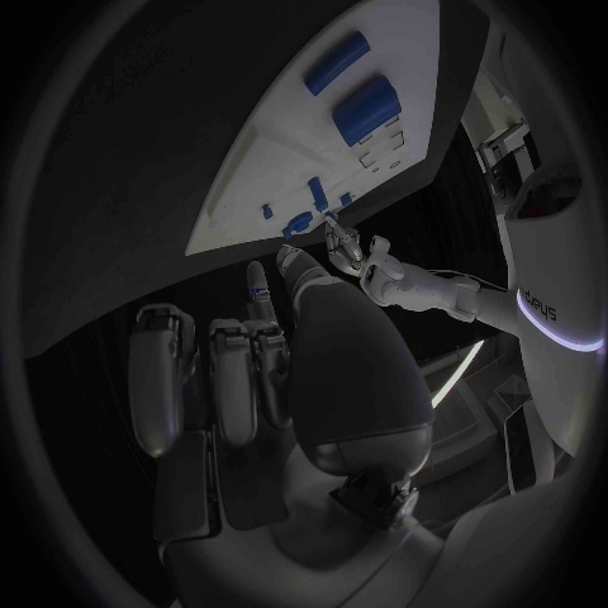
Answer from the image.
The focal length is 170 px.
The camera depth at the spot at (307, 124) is 12 cm.
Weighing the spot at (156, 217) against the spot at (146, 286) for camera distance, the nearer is the spot at (156, 217).
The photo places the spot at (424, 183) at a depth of 46 cm.
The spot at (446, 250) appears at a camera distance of 90 cm.
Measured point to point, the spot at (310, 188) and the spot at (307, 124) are 8 cm apart.
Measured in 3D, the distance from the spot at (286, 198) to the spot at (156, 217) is 17 cm.
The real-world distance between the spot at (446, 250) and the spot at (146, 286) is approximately 149 cm.
